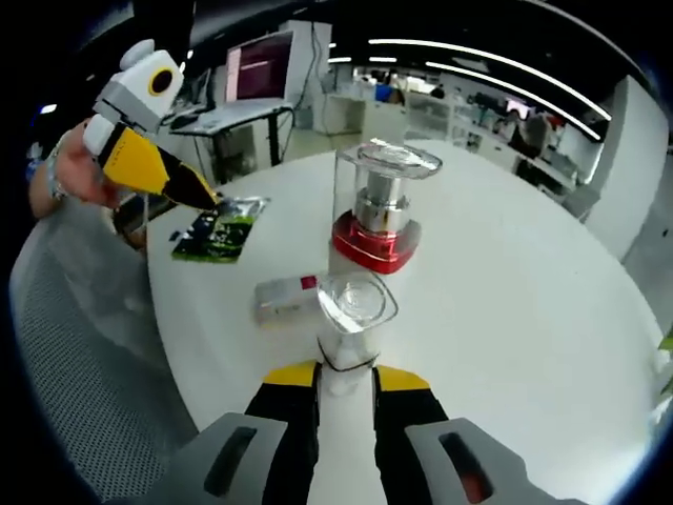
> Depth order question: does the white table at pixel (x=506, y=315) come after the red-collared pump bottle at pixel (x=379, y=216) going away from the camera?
Yes
